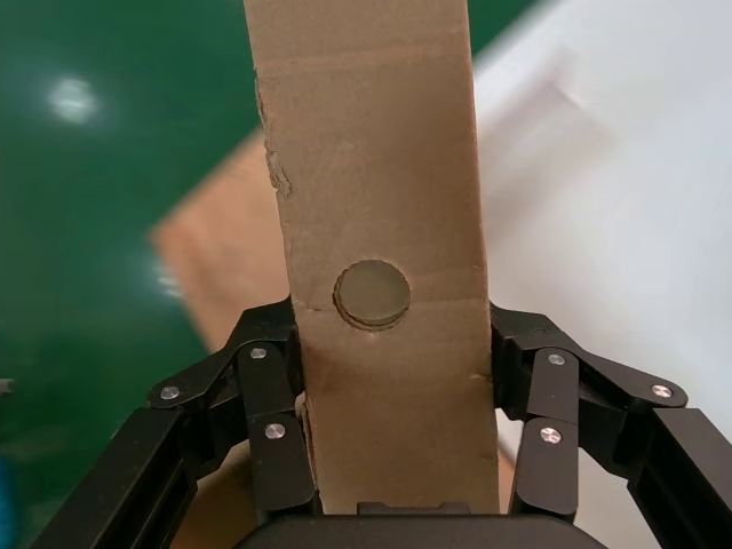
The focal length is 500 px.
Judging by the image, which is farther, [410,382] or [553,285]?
[553,285]

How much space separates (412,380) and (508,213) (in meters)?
0.410

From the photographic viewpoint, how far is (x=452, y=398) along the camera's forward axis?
0.142 metres

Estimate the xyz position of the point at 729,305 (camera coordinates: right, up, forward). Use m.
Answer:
(0.337, -0.030, 0.473)

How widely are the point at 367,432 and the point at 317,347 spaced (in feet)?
0.098

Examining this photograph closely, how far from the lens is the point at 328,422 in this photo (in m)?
0.144

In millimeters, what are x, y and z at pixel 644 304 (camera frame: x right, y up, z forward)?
(269, -30, 491)

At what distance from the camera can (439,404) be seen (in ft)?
0.466

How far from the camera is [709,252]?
473 mm

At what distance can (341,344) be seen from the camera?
0.139 m

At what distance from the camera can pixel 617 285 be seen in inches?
19.49

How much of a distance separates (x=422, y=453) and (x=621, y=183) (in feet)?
1.424

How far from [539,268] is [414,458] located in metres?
0.405

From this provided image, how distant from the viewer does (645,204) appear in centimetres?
48.3

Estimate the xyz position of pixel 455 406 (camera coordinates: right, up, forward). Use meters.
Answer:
(0.025, -0.038, 0.142)

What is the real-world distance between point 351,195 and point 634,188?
44.3 centimetres

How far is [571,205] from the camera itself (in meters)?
0.500

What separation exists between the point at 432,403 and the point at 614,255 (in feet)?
1.378

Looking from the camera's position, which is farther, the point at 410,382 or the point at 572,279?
the point at 572,279

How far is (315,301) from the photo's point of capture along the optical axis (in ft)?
0.446
